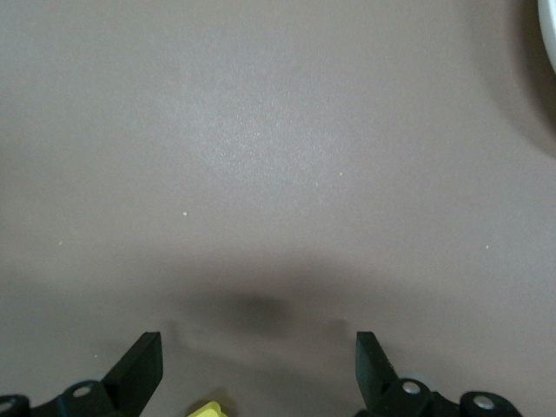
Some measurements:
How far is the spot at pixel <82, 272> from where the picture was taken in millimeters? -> 180 mm
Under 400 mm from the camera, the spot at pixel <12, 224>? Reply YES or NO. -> YES
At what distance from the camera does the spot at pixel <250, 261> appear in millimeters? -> 181 mm
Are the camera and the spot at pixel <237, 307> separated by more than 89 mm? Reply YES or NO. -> YES
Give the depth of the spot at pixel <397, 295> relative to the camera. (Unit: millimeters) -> 182 mm
